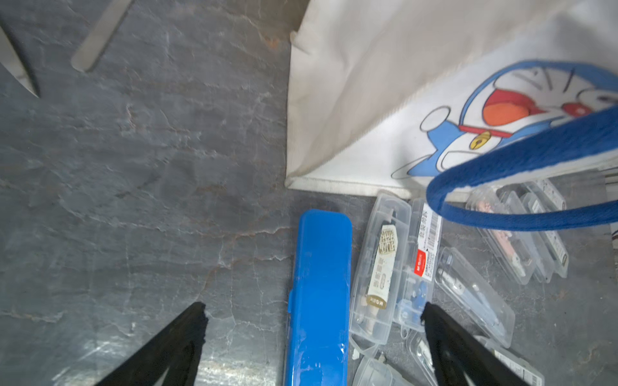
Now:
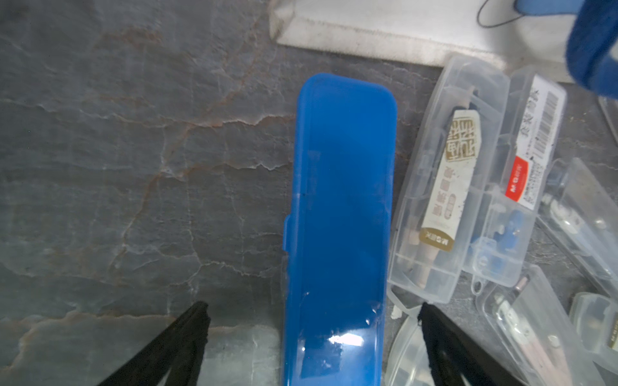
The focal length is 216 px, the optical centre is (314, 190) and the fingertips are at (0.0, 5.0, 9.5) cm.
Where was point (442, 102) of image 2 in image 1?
[376, 219]
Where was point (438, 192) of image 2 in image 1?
[376, 273]
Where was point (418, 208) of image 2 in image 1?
[365, 282]
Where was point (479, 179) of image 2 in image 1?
[398, 264]
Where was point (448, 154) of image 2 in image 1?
[380, 250]
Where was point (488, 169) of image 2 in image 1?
[403, 257]
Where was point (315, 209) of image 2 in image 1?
[308, 284]
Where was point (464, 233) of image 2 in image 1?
[392, 297]
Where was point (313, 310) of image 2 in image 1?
[306, 349]
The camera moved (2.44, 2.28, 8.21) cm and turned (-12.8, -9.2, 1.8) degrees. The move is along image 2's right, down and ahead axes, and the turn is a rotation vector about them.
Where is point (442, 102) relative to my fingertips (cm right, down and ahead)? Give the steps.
In image 1: (376, 219)
Lens distortion: small, but non-square pixels can throw off triangulation
Depth ≈ 11.9 cm
Right of the camera ≈ 7.1 cm
Down from the camera ≈ -4.6 cm
From the fingertips = (right, down, depth) − fingertips = (7.1, -4.6, 11.9) − (0.0, 5.0, 9.5) = (7.1, -9.6, 2.4) cm
Between the fingers? no
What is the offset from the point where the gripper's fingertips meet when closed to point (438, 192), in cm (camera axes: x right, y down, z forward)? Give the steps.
In image 1: (376, 273)
Lens distortion: small, but non-square pixels can throw off triangulation
Depth ≈ 11.3 cm
Right of the camera = (x − centre x) × depth ÷ focal length = (438 − 314) × 11.3 ÷ 216 = 6.5 cm
Down from the camera = (y − centre y) × depth ÷ focal length = (192 − 190) × 11.3 ÷ 216 = 0.1 cm
From the fingertips = (right, down, depth) − fingertips = (6.5, 0.1, 11.3) − (0.0, 5.0, 9.5) = (6.5, -4.9, 1.8) cm
Between the fingers? no
